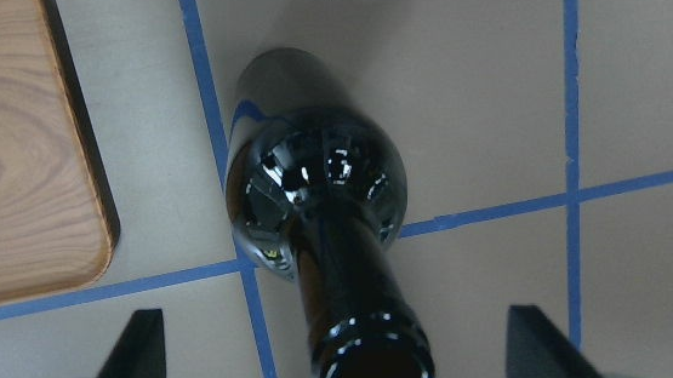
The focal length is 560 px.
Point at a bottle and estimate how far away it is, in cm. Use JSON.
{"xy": [315, 178], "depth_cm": 19.8}
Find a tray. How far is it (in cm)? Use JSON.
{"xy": [6, 211], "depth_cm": 37.4}
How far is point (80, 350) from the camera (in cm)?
41.4
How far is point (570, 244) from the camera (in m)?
0.42
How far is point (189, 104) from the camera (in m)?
0.37
